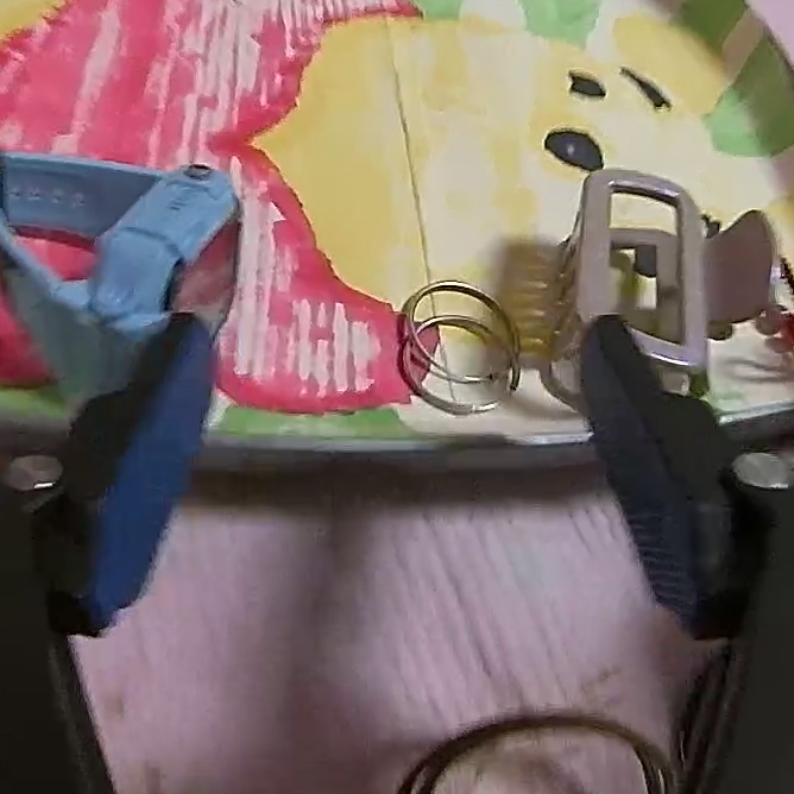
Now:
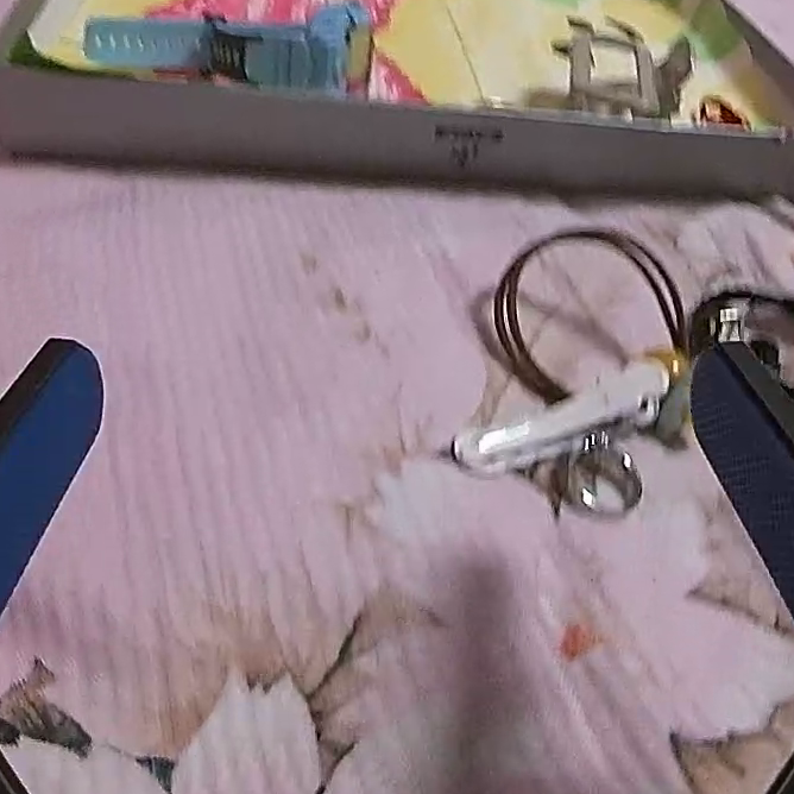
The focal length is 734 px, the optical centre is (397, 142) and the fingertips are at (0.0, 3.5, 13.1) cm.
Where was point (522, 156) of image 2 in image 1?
[473, 462]
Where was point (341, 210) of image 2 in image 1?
[170, 592]
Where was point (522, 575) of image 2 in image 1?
out of view
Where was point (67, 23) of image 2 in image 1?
out of view
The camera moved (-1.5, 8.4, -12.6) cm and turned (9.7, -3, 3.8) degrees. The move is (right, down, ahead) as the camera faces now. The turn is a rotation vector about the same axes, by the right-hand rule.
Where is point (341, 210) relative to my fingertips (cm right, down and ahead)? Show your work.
Match in image 1: (170, 592)
Lens distortion: too large to triangulate
Depth: about 22.8 cm
Right of the camera = (x - centre x) * depth / focal length = (341 - 397) * 22.8 / 734 = -1.7 cm
Down from the camera = (y - centre y) * depth / focal length = (210 - 142) * 22.8 / 734 = 2.1 cm
Offset = (right, down, depth) - fingertips = (-1.7, 2.1, 22.8) - (0.0, 3.5, 13.1) = (-1.7, -1.4, 9.7) cm
Would the fingertips close on that exact spot? no
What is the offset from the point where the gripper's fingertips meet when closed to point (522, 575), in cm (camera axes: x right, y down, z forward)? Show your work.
Match in image 1: out of view, so can't triangulate
Depth: about 12.2 cm
Right of the camera: about 2.4 cm
Down from the camera: about 8.3 cm
Offset = (right, down, depth) - fingertips = (2.4, 8.3, 12.2) - (0.0, 3.5, 13.1) = (2.4, 4.8, -0.9) cm
Would the fingertips close on that exact spot? no
